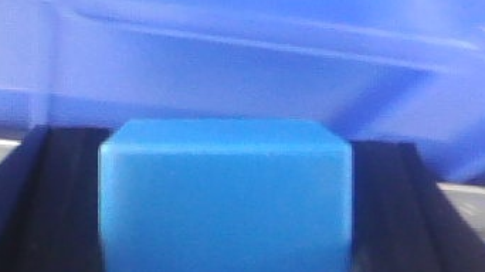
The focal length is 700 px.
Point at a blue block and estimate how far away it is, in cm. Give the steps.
Position in the image: (226, 213)
Edge pixels: (107, 260), (348, 260)
Span in pixels = 348 - 107 = 241 px
True span ≈ 3.2 cm
Distance = focal length × true span / span in pixels = 700 × 3.2 / 241 = 9.3 cm
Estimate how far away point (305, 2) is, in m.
0.195
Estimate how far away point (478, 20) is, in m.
0.205
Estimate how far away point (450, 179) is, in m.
0.357
